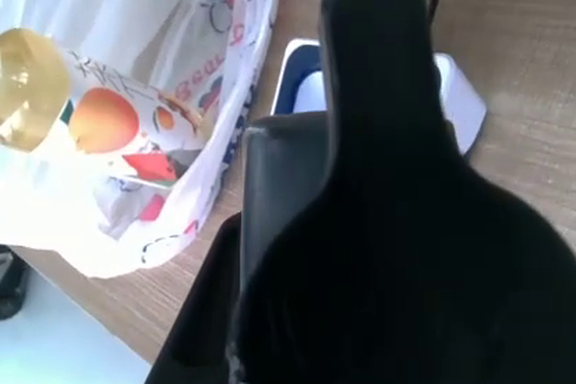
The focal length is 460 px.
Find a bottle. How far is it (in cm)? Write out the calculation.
Position in the image: (66, 111)
Opposite edges: (29, 151), (74, 53)
Size in pixels = √((74 − 29)² + (151 − 53)²) = 108 px
Physical size ≈ 6.5 cm
Distance from the camera = focal length × physical size ÷ size in pixels = 460 × 6.5 ÷ 108 = 27.7 cm
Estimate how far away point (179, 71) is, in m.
0.374
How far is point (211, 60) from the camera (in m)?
0.355
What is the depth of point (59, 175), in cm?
30.1
